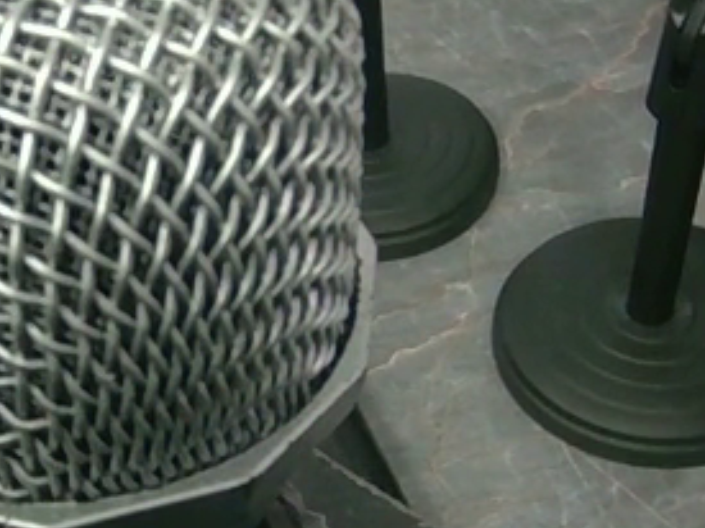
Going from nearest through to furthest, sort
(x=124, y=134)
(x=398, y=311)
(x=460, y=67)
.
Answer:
(x=124, y=134)
(x=398, y=311)
(x=460, y=67)

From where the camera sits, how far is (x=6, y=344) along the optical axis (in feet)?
0.220

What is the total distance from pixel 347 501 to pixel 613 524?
347 mm

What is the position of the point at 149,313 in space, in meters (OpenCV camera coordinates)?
(-0.013, 0.003, 0.069)

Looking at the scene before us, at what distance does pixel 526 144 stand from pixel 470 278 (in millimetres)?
84

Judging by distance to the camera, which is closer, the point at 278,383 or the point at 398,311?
the point at 278,383

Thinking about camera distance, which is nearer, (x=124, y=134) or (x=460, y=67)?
(x=124, y=134)

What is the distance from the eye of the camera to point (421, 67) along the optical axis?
0.594 m

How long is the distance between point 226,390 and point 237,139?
0.057 feet

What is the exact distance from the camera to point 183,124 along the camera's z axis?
0.067 meters

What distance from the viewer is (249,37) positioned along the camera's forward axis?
0.228 ft

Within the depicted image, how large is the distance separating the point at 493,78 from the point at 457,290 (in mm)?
137

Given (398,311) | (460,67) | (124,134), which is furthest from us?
(460,67)

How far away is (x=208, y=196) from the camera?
0.224 ft

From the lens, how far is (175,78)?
67mm

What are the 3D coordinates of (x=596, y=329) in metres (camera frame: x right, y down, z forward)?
(0.089, 0.025, 0.459)

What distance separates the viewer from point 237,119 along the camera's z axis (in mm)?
69

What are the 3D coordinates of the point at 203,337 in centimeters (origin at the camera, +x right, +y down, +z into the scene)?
(-1.0, 0.5, 7.2)

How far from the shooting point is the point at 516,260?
509mm

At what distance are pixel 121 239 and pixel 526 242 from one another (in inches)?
17.97

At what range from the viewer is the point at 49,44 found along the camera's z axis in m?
0.064

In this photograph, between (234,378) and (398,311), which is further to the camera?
(398,311)
